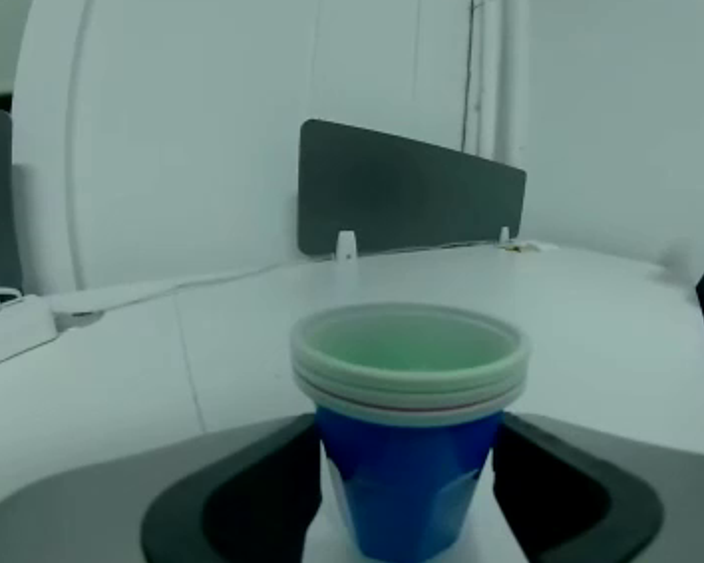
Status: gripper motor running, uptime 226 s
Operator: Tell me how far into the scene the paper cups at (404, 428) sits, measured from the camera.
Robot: 63 mm
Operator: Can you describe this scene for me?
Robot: Two dark gripper fingers are on either side of a blue stack of cups with pale rims, above a white tabletop. Behind it, a dark grey panel stands along the back of the table, with pale walls and some pipes beyond. A cable runs along the table's back edge and a white object sits at the left.
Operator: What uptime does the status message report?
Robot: 226 s
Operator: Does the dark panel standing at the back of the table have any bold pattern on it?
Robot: No, the panel looks like a plain dark grey surface with no bold pattern.
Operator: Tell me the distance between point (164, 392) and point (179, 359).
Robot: 49 mm
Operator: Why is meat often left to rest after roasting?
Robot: So it keeps more of its juices when cut
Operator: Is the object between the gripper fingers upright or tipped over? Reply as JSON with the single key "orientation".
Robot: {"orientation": "upright"}
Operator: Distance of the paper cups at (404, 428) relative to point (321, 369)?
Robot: 23 mm
